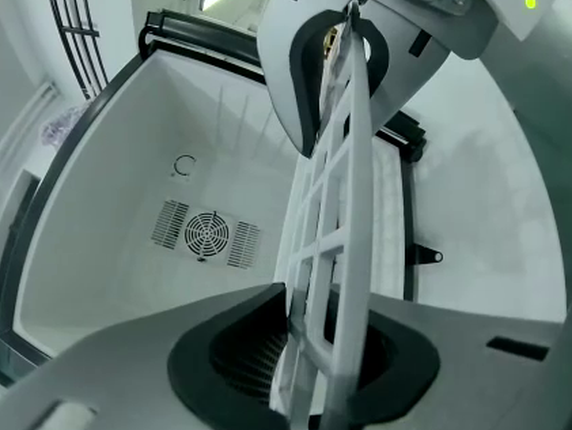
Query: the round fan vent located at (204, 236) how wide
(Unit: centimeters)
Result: It measures about 8.1 centimeters.
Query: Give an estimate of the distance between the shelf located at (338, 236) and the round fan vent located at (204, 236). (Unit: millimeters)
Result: That's roughly 340 millimeters.
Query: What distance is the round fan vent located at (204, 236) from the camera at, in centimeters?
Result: Around 35.2 centimeters.
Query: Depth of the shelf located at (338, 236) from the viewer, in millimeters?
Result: Close to 78 millimeters.
